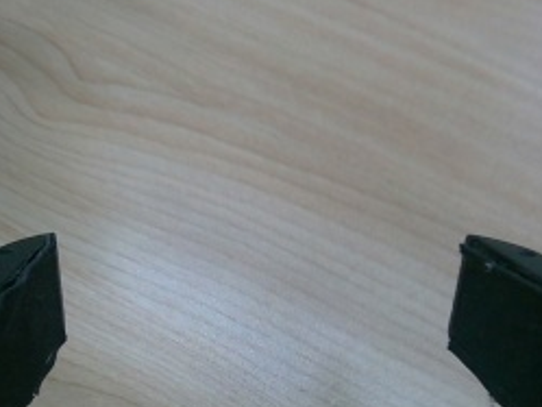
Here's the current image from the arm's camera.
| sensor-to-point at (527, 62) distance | 22.6 cm |
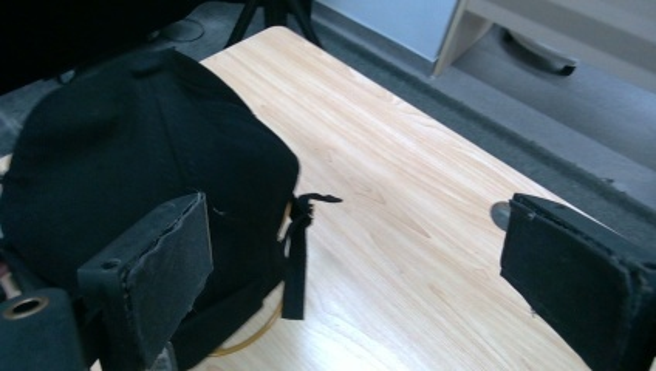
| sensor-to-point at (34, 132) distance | 17.4 cm |
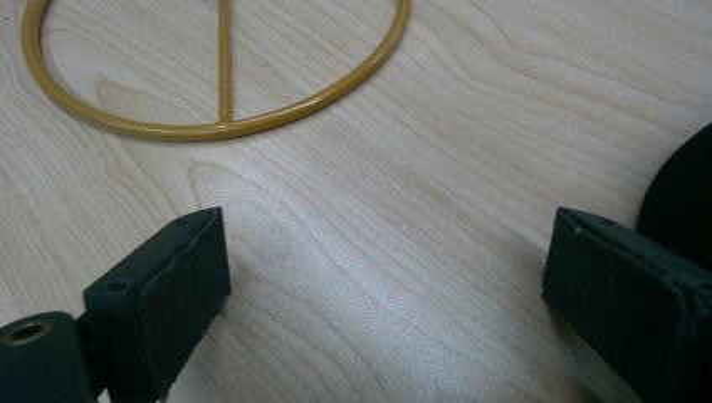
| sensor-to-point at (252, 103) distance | 13.1 cm |
